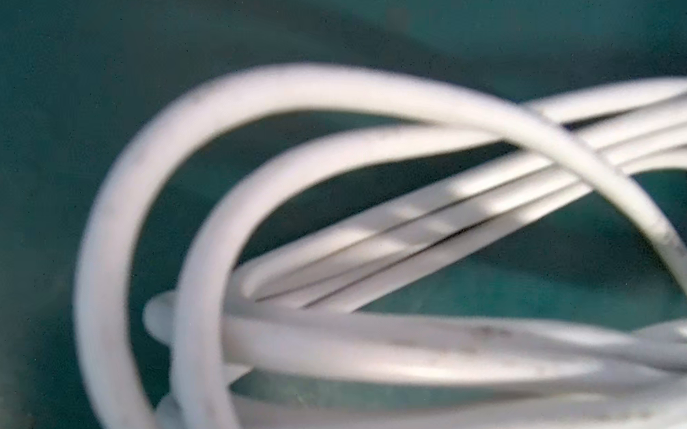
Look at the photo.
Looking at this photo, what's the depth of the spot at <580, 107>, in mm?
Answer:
112 mm
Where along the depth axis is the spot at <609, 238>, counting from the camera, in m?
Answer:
0.130 m
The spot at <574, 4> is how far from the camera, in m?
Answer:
0.121 m
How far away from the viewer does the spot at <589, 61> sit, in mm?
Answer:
123 mm
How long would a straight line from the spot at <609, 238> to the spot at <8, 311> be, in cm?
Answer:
13.7 cm
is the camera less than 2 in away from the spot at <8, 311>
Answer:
no
